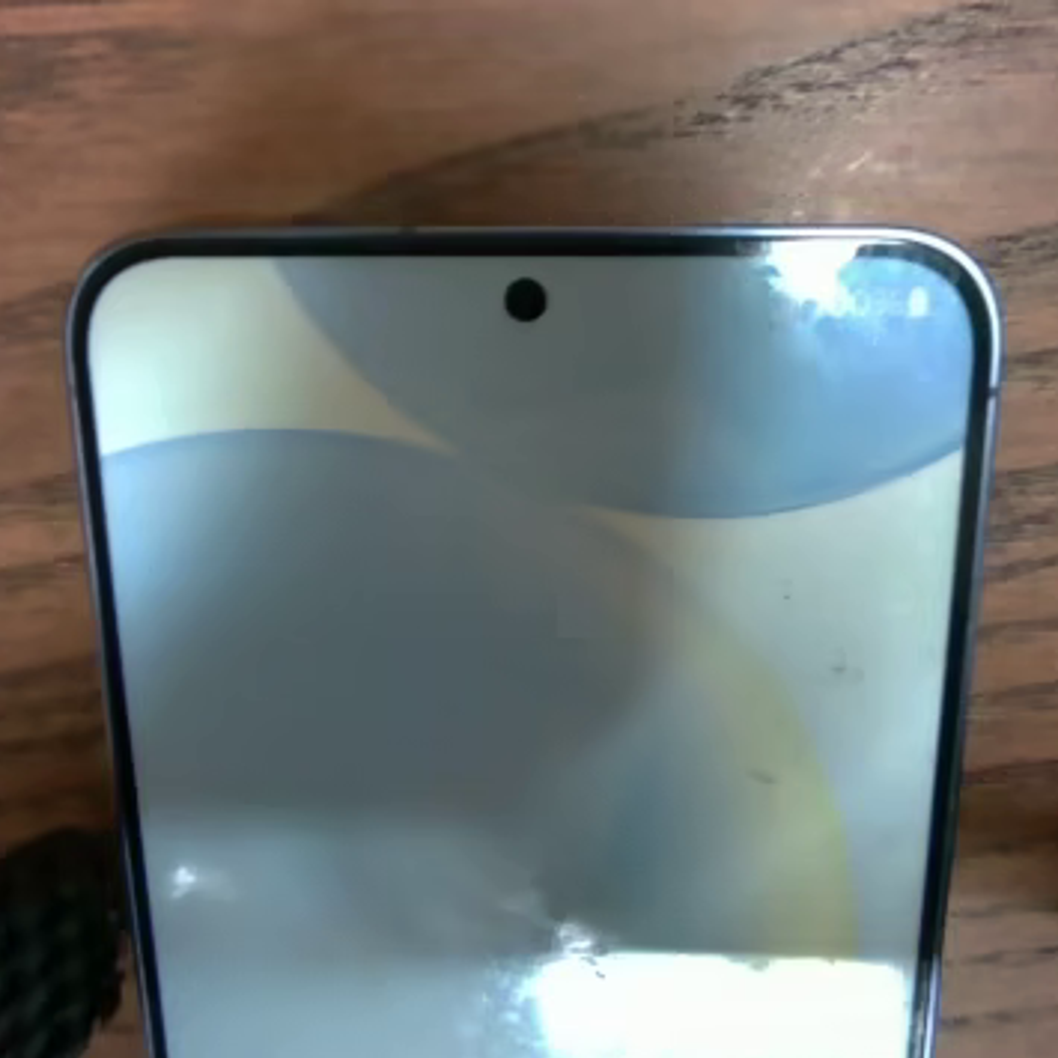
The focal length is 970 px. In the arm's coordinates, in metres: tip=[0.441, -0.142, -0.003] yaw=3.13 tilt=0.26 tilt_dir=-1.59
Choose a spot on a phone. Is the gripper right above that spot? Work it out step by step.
Phone: pixel (534, 487)
Where the gripper would land: (571, 880)
Offset right in the picture ~ -0.003 m
Offset up in the picture ~ 0.040 m
Picture right, in the arm's axes = (cos(yaw), sin(yaw)) = (cos(3.13), sin(3.13)) = (-1.000, 0.012)
Picture up, in the arm's axes = (-sin(yaw), cos(yaw)) = (-0.012, -1.000)
Move = offset right * picture right + offset up * picture up = -0.003 * (-1.000, 0.012) + 0.040 * (-0.012, -1.000) = (0.003, -0.040) m
Target = tip + move = (0.441, -0.142) + (0.003, -0.040) = (0.444, -0.182) m
Length of the move = sqrt(0.003**2 + (-0.040)**2) = 0.040 m
Lined up (within 0.02 m)? 0.040 >= 0.02, so no
